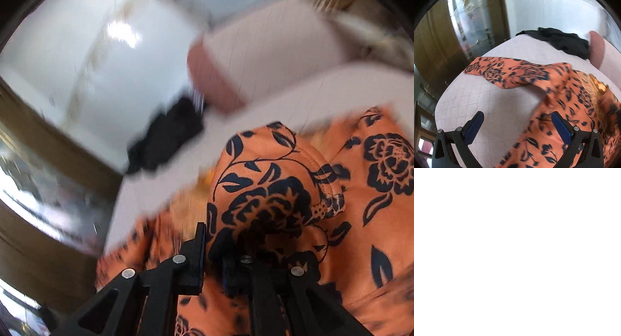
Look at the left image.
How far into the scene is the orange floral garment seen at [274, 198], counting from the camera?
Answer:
2.9 in.
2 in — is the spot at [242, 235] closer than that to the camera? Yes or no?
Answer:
No.
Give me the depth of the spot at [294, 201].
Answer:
2.9 in.
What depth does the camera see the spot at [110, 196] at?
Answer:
33.8 in.
